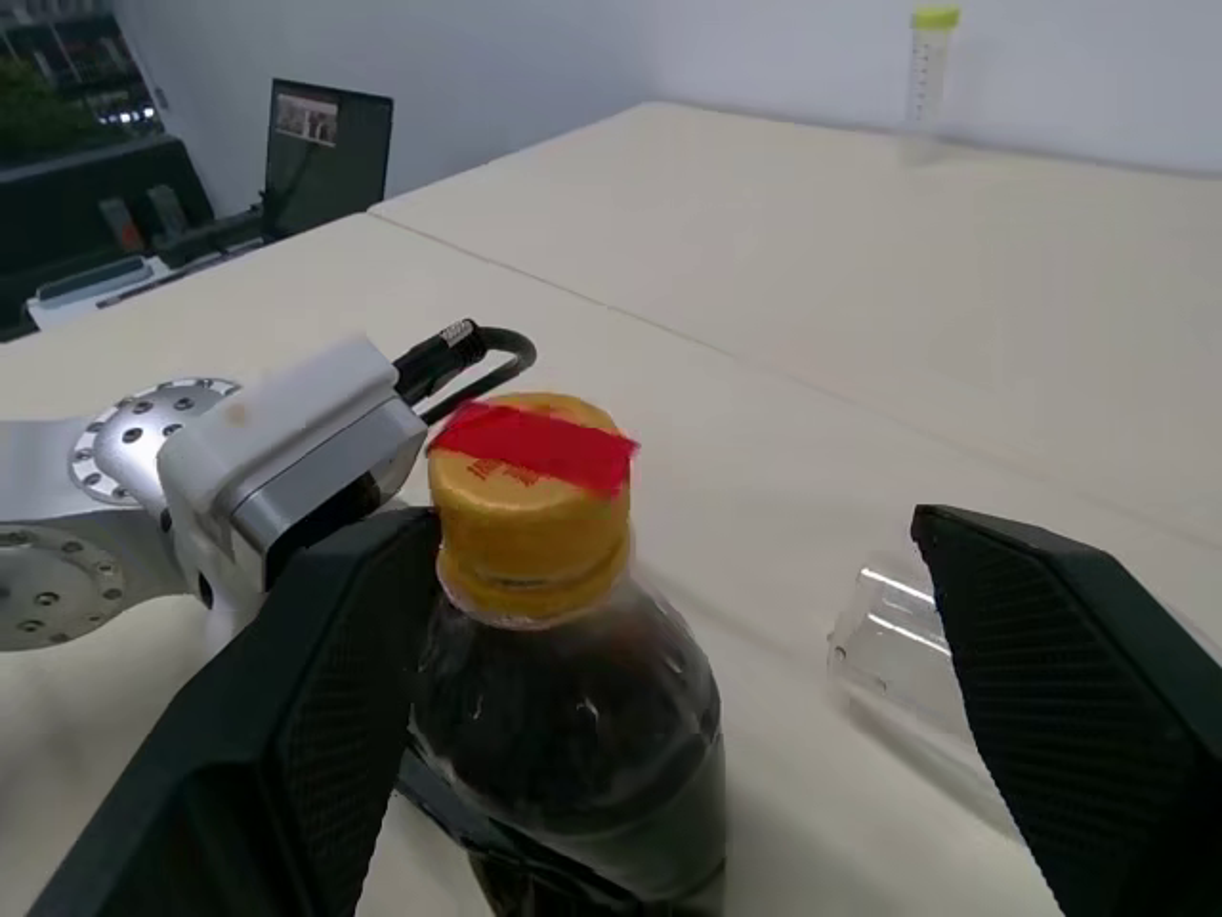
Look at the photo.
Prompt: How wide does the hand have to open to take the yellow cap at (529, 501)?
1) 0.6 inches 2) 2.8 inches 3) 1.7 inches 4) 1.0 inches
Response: 4

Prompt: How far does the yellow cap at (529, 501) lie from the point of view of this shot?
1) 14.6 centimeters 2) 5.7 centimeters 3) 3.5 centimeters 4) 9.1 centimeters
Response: 4

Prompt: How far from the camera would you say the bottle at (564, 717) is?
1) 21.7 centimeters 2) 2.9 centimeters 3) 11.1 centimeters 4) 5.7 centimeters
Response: 3

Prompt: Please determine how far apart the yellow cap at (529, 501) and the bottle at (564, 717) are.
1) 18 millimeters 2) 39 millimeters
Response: 2

